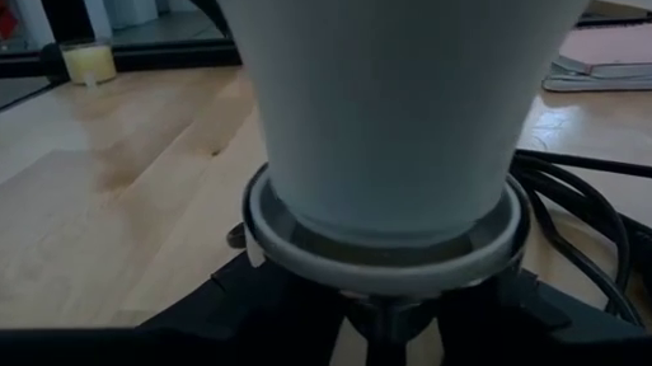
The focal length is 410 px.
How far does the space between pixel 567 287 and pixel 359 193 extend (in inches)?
4.92

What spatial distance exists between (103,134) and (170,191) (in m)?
0.137

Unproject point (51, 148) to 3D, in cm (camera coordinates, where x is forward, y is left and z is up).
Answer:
(30.8, 21.1, 2.7)

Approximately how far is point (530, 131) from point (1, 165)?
362 mm

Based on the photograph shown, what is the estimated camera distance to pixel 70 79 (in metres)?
0.514

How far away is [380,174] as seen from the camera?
6.4 cm

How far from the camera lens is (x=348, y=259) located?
0.072 metres

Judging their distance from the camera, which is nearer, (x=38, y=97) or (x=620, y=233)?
(x=620, y=233)

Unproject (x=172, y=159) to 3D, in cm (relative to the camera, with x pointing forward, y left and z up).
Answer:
(27.5, 10.4, 1.6)

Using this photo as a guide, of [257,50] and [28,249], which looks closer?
[257,50]

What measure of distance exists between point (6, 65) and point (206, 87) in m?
0.333

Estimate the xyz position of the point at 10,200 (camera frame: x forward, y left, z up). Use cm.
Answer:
(23.7, 18.6, -1.0)

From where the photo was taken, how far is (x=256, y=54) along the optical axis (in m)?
0.061

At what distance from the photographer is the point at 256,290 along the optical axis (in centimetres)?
7.1

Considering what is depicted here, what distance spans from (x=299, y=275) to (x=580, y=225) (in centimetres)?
16.3

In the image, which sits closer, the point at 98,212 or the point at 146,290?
the point at 146,290

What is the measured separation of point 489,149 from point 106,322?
14.7 cm

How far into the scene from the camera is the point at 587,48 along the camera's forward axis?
361mm

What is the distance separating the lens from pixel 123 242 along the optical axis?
0.194 metres

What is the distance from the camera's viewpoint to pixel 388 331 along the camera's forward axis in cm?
8.0

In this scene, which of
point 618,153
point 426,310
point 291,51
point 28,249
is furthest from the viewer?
point 618,153

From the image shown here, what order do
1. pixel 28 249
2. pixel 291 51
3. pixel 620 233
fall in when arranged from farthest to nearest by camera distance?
pixel 28 249, pixel 620 233, pixel 291 51

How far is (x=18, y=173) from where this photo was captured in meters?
0.269
